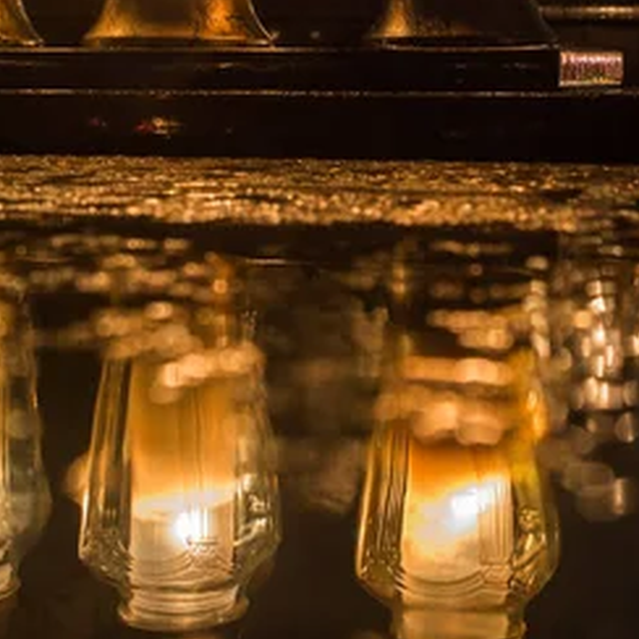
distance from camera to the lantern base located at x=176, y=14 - 124.9 cm
